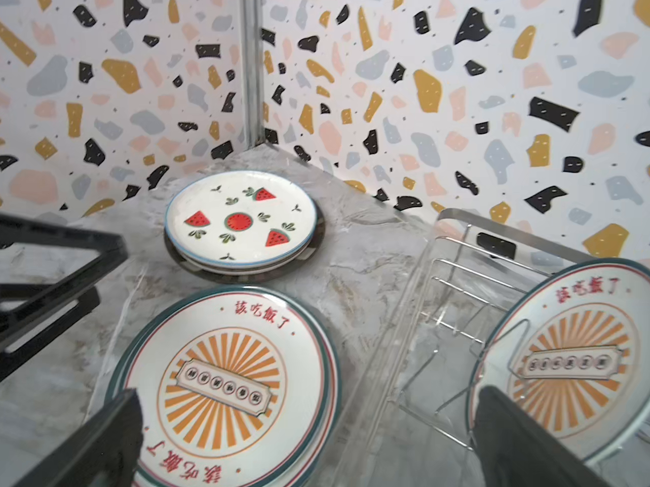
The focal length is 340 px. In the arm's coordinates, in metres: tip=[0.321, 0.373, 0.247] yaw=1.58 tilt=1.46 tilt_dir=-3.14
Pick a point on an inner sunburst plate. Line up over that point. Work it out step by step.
Inner sunburst plate: pixel (228, 368)
Where the gripper would land: below the picture
Error right in the picture ≈ -0.063 m
Error up in the picture ≈ 0.141 m
Picture right, in the arm's axes = (cos(yaw), sin(yaw)) = (cos(1.58), sin(1.58)) = (-0.009, 1.000)
Picture up, in the arm's axes = (-sin(yaw), cos(yaw)) = (-1.000, -0.009)
Move = error right * picture right + error up * picture up = -0.063 * (-0.009, 1.000) + 0.141 * (-1.000, -0.009) = (-0.140, -0.064) m
New position = tip + move = (0.321, 0.373) + (-0.140, -0.064) = (0.181, 0.309) m
Distance to move = sqrt((-0.140)^2 + (-0.064)^2) = 0.154 m
Lined up before moving (within 0.02 m)? 0.154 >= 0.02, so no
